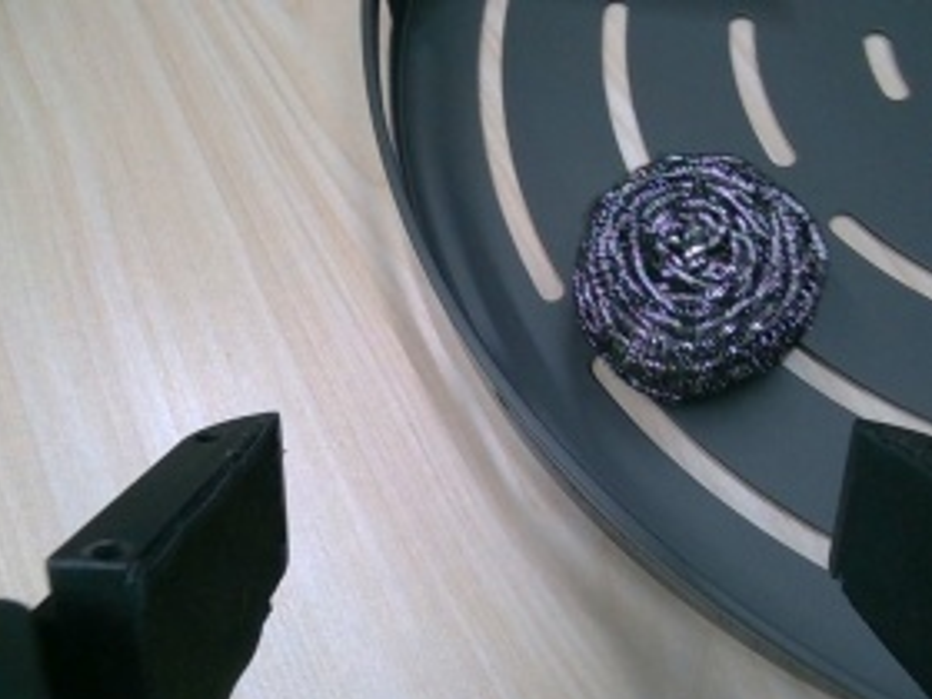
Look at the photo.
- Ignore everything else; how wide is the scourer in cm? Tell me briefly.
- Looks like 5.7cm.
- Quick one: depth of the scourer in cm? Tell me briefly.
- Around 16.4cm.
